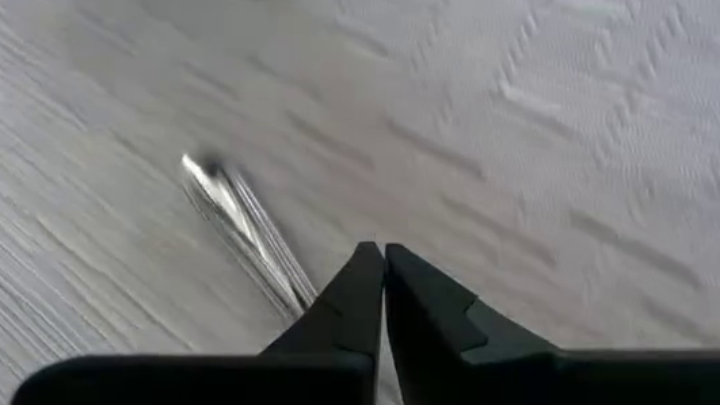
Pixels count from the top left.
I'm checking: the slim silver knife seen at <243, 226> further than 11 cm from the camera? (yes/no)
Yes
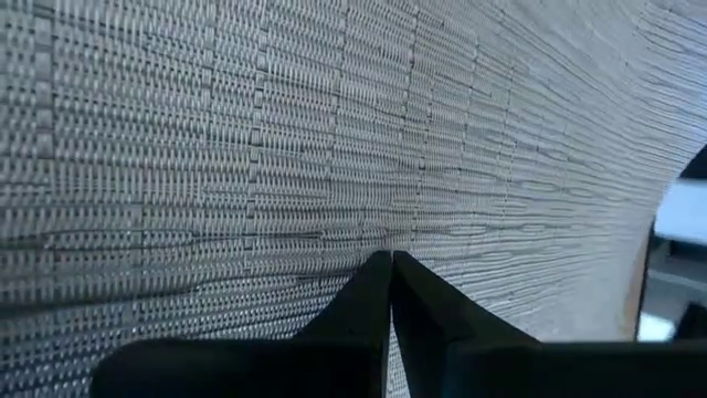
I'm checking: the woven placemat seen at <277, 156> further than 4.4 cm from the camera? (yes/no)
Yes
